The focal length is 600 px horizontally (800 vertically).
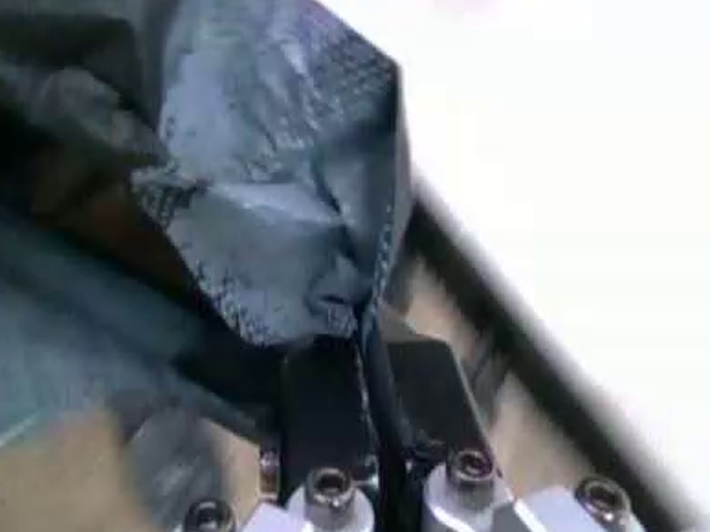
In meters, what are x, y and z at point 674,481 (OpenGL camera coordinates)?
(0.284, -0.146, -0.557)

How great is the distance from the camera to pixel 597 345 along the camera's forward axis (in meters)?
0.53

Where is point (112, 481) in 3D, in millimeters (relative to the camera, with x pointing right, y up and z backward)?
(-136, -90, -317)

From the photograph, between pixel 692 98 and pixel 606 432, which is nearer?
pixel 692 98

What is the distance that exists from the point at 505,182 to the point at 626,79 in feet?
0.34

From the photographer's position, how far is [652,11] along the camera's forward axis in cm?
40.9

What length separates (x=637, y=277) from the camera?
0.49 m

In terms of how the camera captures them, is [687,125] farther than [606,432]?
No

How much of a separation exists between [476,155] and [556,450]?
210mm

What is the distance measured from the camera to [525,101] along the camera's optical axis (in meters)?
0.46

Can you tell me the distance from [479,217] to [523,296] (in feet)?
0.22

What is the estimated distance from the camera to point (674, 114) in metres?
0.43

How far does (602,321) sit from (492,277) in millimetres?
92

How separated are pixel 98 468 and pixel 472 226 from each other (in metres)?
0.34

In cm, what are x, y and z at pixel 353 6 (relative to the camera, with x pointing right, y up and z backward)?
(-0.4, 15.2, -48.2)

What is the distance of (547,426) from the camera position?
1.776 feet

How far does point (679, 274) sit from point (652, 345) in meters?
0.06

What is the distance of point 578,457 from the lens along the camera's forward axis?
1.833ft

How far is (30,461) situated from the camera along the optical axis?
299mm

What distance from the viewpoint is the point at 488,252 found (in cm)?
53.5
